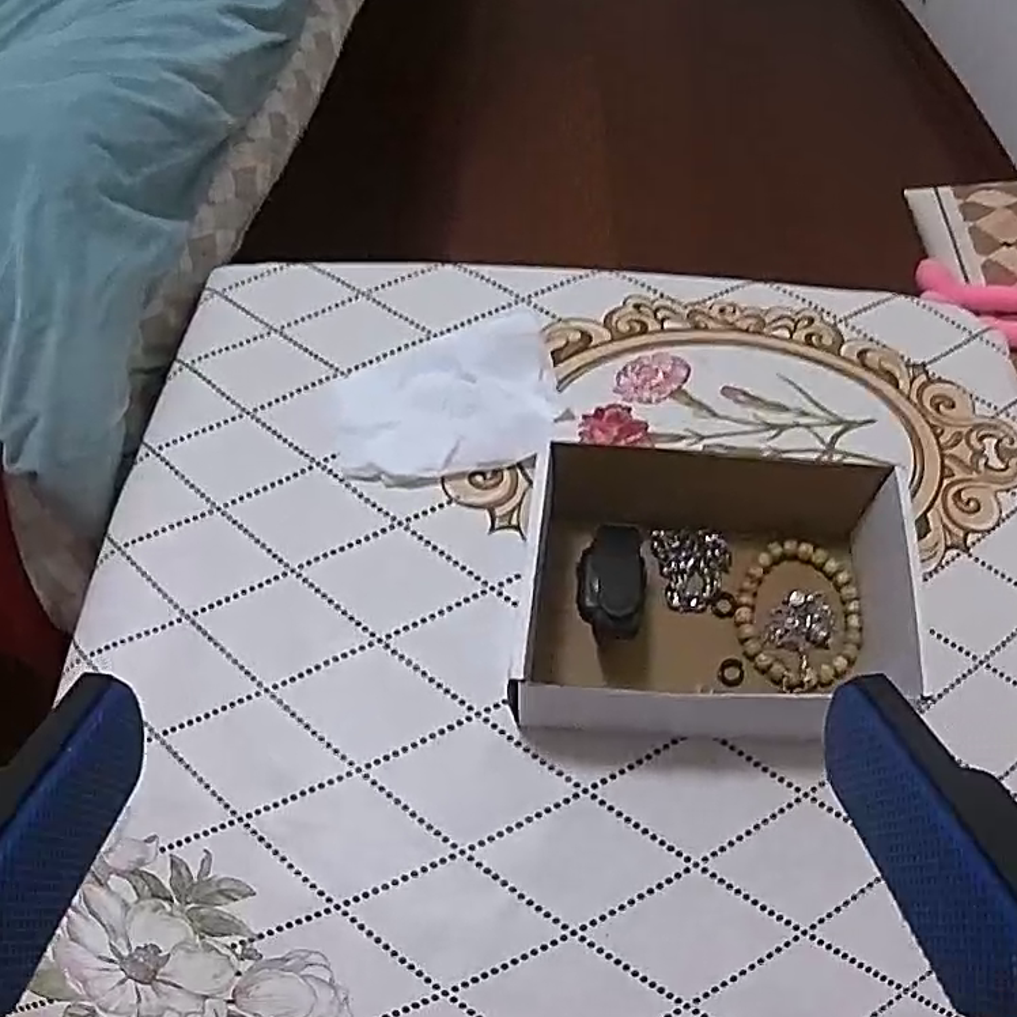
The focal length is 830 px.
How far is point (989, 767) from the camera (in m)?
0.338
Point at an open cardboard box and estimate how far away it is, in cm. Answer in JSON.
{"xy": [726, 473], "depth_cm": 38.6}
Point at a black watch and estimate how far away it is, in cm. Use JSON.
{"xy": [611, 582], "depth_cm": 35.7}
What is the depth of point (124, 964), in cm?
30.6
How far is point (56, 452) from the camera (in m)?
0.426
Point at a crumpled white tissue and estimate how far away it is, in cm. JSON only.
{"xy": [447, 399], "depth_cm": 47.8}
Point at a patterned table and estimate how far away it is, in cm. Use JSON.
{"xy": [420, 779], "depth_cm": 36.1}
